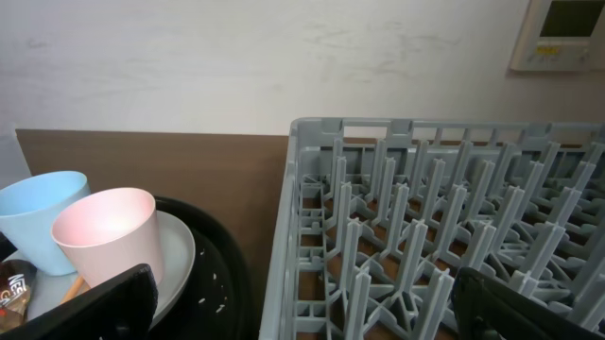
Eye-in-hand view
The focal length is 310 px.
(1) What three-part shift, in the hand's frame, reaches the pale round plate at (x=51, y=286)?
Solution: 23.6 centimetres left, then 14.9 centimetres down, then 14.1 centimetres forward.
